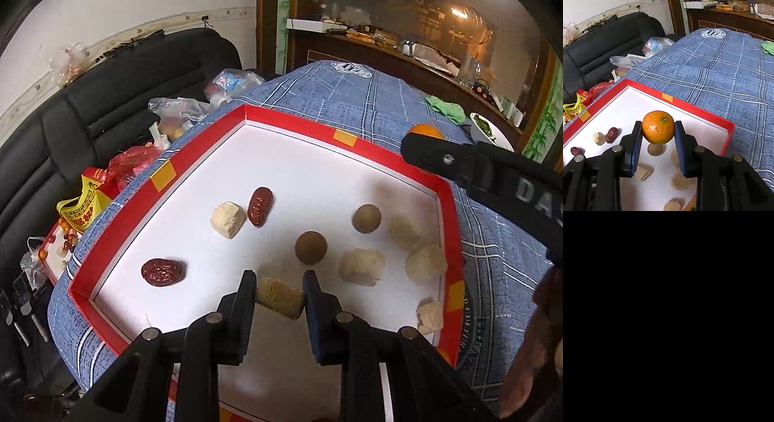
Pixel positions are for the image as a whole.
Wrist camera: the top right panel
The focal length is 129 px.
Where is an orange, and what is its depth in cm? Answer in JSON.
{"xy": [658, 129], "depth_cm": 10.3}
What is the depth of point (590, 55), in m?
0.87
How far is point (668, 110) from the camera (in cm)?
23.4
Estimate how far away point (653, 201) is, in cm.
12.4
